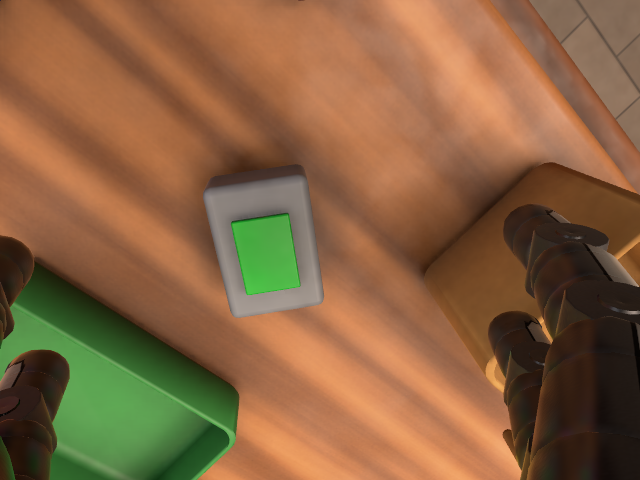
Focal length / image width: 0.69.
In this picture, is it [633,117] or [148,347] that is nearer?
[148,347]

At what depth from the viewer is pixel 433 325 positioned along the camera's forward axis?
257mm

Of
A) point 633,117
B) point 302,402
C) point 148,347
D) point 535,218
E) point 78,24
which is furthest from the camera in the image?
point 633,117

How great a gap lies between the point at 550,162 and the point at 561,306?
0.522 ft

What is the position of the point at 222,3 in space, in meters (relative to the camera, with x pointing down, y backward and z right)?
(-0.098, -0.184, -0.040)

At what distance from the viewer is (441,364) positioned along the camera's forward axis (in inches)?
10.55

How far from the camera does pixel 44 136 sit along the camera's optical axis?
0.197 metres

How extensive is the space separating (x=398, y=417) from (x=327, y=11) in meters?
0.233

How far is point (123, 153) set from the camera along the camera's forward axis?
0.203 metres

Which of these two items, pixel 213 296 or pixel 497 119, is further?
pixel 213 296

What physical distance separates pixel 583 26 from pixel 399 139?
3.016ft

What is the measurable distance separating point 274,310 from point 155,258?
67 mm

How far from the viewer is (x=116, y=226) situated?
21.6 cm

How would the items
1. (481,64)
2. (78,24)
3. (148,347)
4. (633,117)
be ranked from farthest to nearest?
1. (633,117)
2. (148,347)
3. (481,64)
4. (78,24)

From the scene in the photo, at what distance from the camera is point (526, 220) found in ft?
0.401

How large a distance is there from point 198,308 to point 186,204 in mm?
58

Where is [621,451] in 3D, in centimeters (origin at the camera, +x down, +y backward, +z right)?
(2.3, -4.8, 3.2)

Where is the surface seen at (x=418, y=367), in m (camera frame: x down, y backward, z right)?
(0.077, -0.267, 0.059)

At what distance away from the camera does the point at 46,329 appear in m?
0.228

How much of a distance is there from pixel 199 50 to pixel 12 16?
2.89 inches

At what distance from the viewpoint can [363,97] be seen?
204 mm

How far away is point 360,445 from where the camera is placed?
0.287m

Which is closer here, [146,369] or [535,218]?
[535,218]
